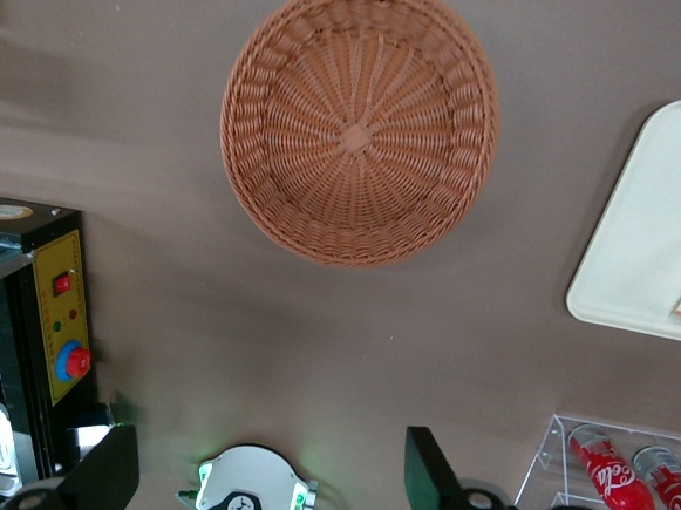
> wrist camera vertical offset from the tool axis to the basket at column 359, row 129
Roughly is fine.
up: 7 in
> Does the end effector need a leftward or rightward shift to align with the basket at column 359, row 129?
right
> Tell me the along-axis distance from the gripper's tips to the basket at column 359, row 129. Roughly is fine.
about 16 in
